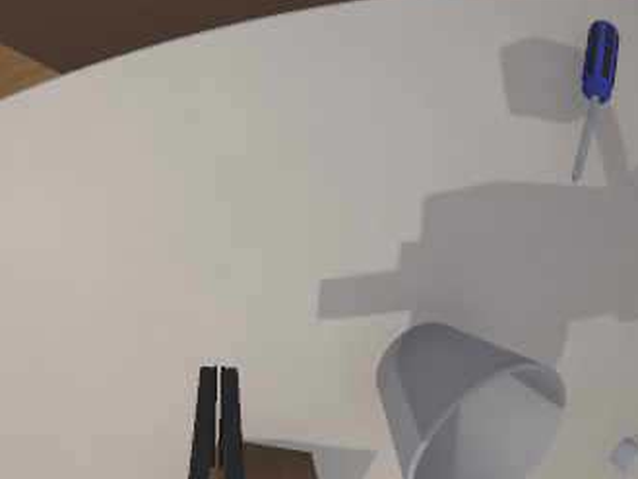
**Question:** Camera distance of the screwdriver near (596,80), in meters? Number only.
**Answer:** 0.210

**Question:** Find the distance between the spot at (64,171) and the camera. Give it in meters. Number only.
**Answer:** 0.172

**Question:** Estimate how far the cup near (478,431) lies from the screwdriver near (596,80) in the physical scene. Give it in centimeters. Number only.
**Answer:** 21.6

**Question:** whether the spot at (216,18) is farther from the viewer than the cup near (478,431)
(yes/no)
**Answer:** Yes

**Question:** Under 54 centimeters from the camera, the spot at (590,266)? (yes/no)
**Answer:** Yes

